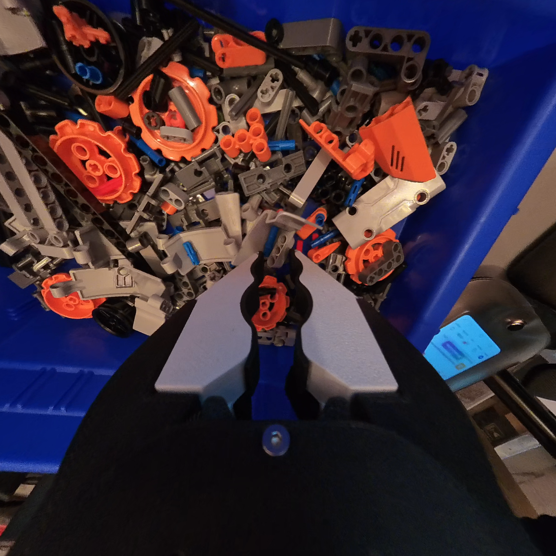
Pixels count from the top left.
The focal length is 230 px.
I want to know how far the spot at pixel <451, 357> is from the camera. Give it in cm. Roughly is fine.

20 cm

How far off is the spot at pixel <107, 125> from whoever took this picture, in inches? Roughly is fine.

5 in

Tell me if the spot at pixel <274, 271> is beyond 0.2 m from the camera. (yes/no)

no

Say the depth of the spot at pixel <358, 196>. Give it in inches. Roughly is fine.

5 in

